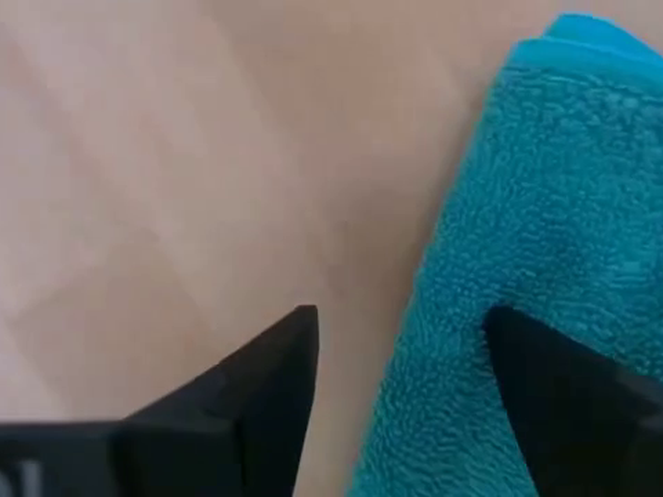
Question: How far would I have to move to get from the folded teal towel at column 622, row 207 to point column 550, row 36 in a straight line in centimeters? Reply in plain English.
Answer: Roughly 4.6 cm.

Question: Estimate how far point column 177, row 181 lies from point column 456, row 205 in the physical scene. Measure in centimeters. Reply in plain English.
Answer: 7.6 cm

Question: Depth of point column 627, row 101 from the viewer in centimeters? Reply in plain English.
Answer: Around 10.0 cm.

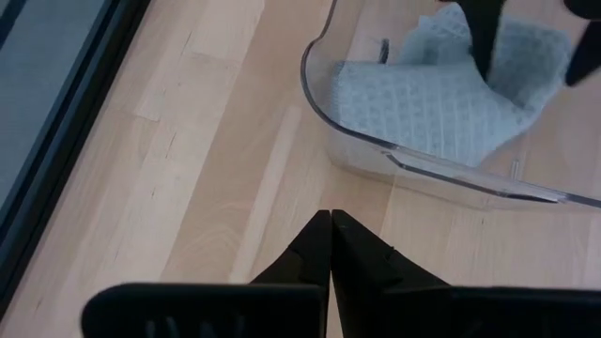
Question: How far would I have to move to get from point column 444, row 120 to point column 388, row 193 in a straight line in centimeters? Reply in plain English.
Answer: Roughly 7.1 cm.

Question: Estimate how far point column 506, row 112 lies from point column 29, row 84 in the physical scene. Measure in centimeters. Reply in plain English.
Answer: 33.7 cm

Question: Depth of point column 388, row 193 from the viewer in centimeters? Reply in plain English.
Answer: Around 22.4 cm.

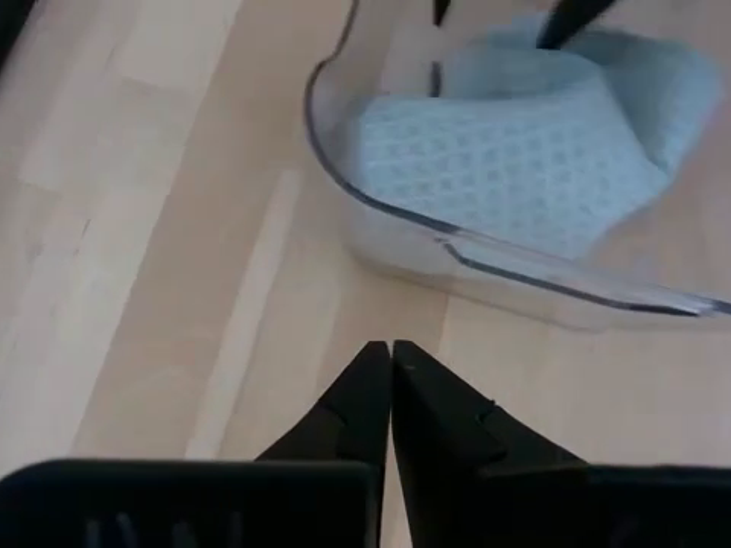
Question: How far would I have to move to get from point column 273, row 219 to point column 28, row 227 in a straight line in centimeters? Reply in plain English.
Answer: Roughly 11.3 cm.

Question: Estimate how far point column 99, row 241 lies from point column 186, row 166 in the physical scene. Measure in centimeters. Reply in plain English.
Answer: 5.3 cm

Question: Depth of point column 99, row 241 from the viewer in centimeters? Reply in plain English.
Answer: Around 22.2 cm.

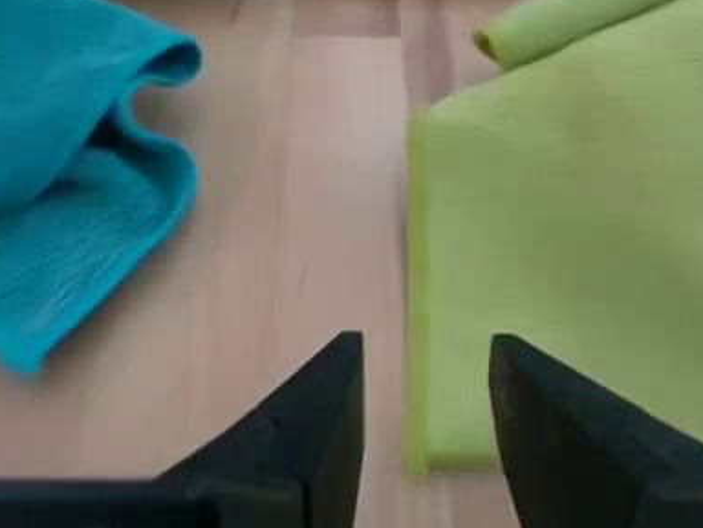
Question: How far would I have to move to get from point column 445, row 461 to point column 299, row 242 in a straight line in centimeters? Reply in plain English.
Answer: Roughly 8.0 cm.

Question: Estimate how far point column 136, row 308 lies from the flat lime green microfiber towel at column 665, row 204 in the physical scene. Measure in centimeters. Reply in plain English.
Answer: 15.5 cm

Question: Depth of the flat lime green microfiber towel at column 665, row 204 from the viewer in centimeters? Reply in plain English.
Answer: Around 16.6 cm.

